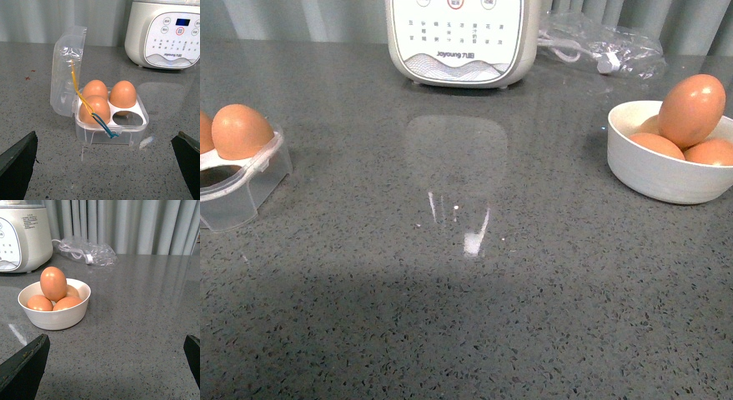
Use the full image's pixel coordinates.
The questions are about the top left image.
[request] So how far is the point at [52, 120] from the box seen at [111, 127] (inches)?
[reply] 4.2 inches
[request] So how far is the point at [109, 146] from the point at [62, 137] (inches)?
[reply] 2.7 inches
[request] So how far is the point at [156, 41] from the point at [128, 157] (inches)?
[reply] 12.7 inches
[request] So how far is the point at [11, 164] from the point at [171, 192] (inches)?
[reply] 7.0 inches
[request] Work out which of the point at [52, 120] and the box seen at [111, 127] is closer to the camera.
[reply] the box seen at [111, 127]
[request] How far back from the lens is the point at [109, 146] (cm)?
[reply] 23.0 centimetres
